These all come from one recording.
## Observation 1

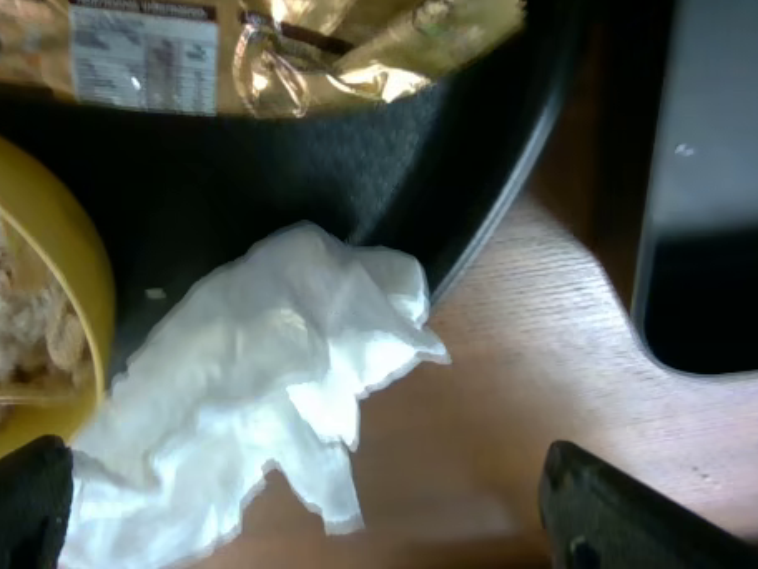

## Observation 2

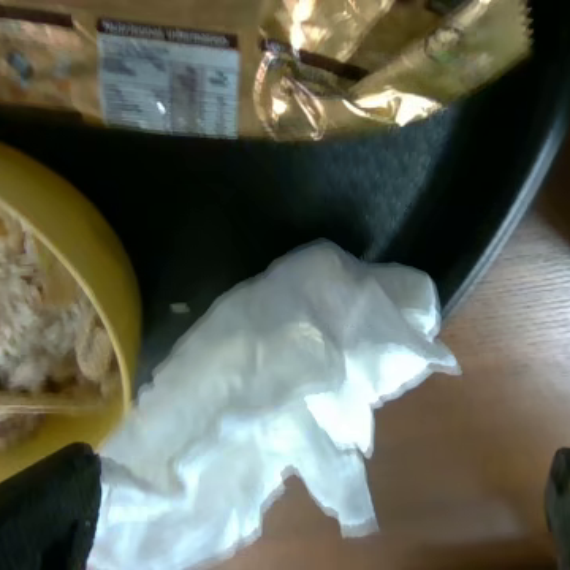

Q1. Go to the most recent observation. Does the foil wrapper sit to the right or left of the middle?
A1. Left.

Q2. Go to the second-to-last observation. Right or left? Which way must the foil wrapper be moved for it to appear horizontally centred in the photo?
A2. Right.

